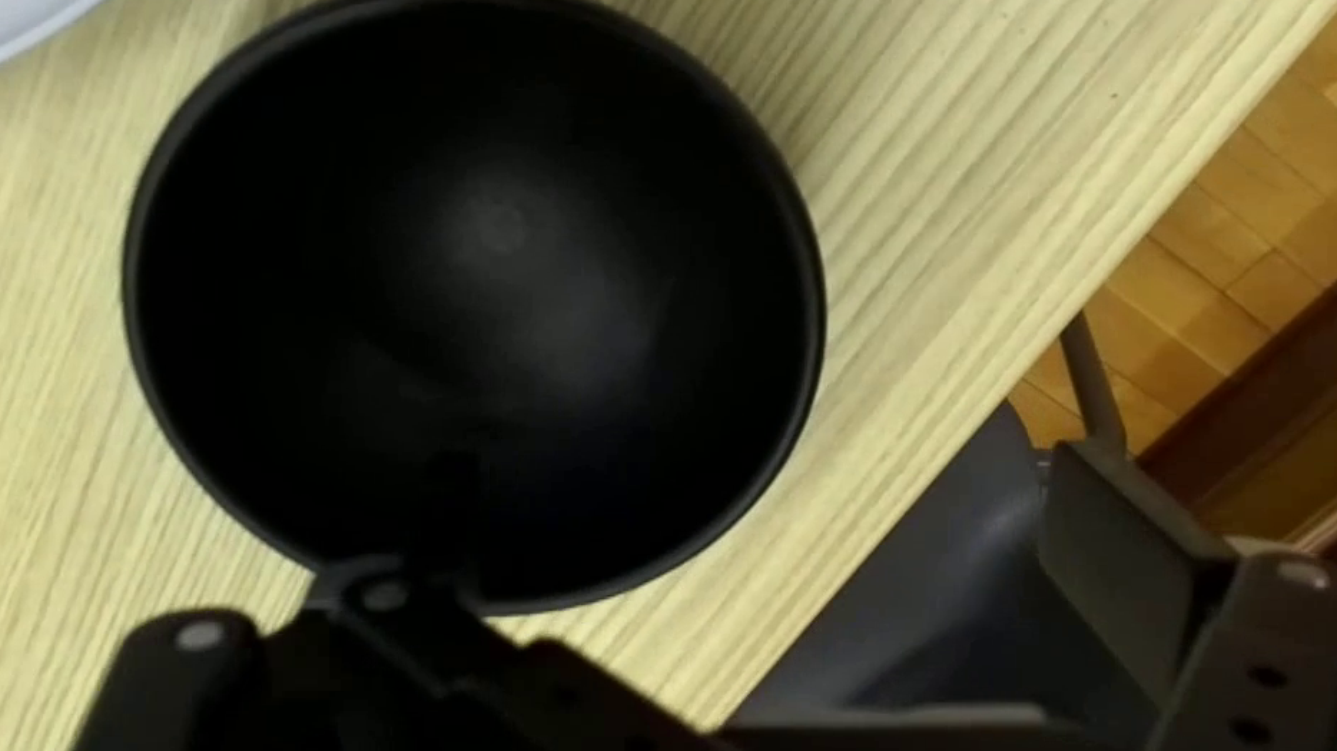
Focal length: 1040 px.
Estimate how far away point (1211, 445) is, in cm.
103.2
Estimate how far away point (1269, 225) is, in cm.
98.2
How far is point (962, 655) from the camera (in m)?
0.632
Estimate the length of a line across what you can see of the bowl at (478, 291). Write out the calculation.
Real size: about 11.9 cm
Edges: (133, 204), (816, 376)
Size in the image = sqrt((816 - 133)^2 + (376 - 204)^2) = 704 px
